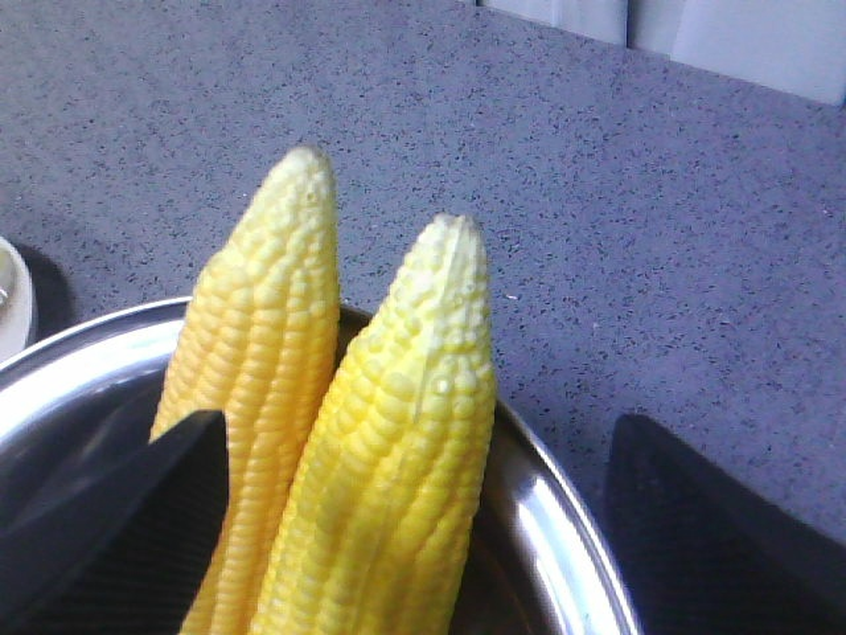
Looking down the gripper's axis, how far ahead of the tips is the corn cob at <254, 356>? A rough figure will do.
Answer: About 5 cm, forward only.
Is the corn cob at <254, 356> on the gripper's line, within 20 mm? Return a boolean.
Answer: false
